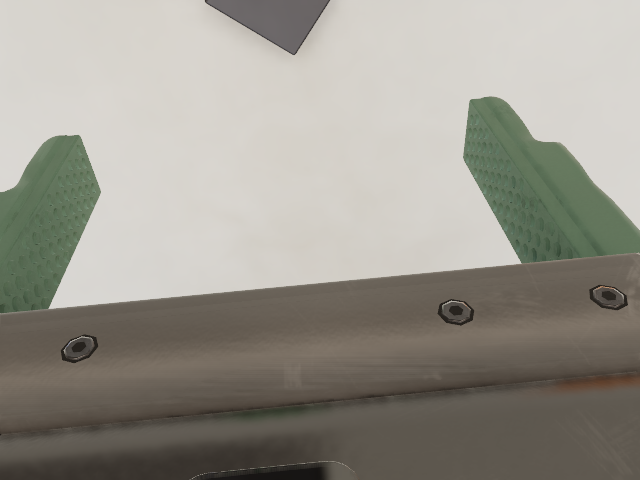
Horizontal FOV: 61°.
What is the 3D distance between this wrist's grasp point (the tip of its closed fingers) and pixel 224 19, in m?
0.14

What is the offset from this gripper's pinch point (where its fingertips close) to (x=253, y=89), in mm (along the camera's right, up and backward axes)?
(-24, 53, -129)

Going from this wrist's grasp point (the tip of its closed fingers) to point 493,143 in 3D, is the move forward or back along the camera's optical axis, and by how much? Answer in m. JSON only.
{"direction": "back", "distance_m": 0.022}

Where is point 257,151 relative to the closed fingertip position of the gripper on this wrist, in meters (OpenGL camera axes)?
(-0.024, 0.023, -0.152)

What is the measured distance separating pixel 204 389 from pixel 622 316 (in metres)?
0.05

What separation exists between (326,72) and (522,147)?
176mm

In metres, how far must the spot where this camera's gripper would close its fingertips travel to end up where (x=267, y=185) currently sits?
0.17

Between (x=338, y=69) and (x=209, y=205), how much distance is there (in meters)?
0.11

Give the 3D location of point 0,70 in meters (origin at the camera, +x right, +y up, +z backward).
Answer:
(-0.162, 0.086, -0.274)

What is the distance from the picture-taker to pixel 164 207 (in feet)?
1.09

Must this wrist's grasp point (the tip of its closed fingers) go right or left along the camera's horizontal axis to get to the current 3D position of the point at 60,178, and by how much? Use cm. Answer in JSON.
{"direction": "left", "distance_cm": 5.4}

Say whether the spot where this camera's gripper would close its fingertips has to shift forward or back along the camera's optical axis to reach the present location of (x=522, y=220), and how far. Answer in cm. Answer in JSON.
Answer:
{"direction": "back", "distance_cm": 3.8}

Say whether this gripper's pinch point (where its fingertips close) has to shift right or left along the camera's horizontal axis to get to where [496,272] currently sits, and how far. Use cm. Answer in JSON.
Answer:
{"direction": "right", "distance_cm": 3.8}

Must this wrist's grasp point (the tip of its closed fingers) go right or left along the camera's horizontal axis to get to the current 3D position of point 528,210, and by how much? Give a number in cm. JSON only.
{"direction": "right", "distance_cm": 5.9}

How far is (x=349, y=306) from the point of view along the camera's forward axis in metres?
0.07

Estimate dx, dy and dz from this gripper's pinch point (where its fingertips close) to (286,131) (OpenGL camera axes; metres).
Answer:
(-0.007, 0.034, -0.146)

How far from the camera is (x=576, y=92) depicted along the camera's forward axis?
0.30 m

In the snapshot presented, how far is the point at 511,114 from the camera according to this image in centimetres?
14.5

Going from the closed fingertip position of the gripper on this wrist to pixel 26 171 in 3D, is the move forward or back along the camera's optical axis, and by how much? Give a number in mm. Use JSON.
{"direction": "back", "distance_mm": 23}

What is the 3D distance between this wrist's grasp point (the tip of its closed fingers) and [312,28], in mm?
137
